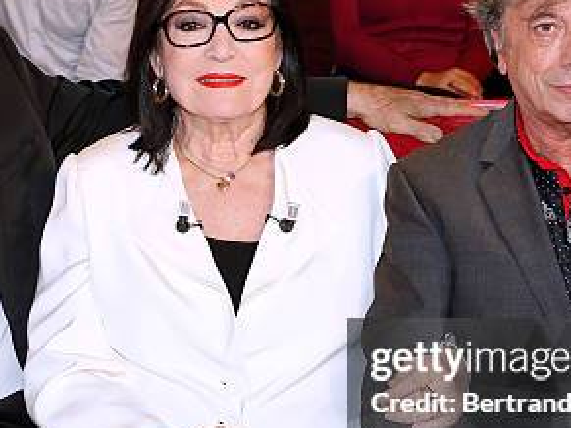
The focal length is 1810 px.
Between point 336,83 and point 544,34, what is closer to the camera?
point 544,34

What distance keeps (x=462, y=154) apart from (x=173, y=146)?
475 millimetres

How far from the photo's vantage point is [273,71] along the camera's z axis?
2.82 meters

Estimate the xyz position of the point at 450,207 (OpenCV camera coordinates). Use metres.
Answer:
(0.24, -0.01, 2.60)

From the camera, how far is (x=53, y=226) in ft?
9.09

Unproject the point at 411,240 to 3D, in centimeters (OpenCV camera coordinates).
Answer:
(18, 4, 261)

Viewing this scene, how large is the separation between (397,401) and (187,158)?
53cm

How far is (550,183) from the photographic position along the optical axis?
2615mm

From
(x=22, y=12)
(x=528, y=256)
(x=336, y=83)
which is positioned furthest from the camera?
(x=22, y=12)

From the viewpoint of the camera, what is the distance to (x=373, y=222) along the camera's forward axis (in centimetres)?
279

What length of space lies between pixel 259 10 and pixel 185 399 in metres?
0.61

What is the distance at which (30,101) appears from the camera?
2925 millimetres

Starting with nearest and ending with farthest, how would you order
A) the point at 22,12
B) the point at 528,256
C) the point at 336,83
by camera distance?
the point at 528,256, the point at 336,83, the point at 22,12

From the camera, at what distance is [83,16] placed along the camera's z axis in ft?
16.6

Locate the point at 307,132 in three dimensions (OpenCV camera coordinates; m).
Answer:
(0.03, -0.13, 2.85)

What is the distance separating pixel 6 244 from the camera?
277 cm

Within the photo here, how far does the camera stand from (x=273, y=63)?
9.20ft

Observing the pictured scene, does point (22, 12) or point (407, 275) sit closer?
point (407, 275)

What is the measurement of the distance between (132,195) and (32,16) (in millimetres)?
2418

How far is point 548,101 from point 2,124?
87 cm

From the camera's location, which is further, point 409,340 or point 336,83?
point 336,83

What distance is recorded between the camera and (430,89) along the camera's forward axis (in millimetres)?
4630

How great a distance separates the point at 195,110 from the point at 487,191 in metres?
0.48
